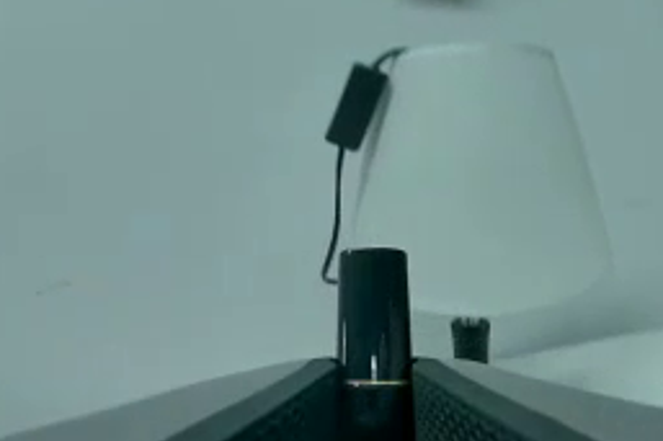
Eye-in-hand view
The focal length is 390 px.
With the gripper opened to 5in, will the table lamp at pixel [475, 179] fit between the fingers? no
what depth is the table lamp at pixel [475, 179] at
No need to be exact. Somewhere near 24cm.
